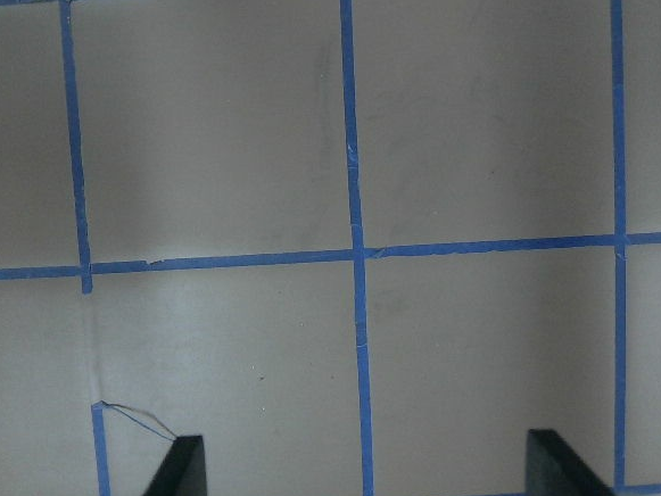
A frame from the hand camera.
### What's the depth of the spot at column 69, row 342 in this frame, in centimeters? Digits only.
47.7

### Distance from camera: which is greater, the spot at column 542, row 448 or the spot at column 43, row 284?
spot at column 43, row 284

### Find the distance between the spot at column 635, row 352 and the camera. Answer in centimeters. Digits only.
49.2

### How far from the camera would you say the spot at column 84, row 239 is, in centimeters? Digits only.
47.0

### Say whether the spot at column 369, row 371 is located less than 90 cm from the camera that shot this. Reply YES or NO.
YES

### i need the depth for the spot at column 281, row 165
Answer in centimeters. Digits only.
47.0

